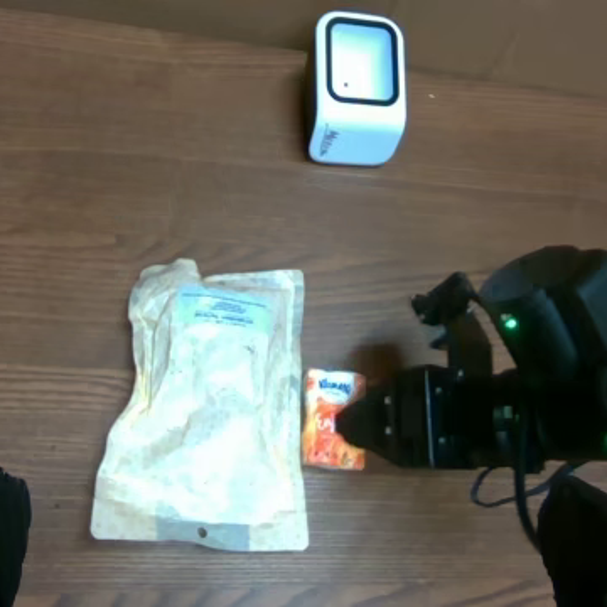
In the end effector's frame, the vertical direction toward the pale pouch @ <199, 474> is down.
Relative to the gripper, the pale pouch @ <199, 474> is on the left.
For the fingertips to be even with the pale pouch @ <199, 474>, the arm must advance 23 cm.
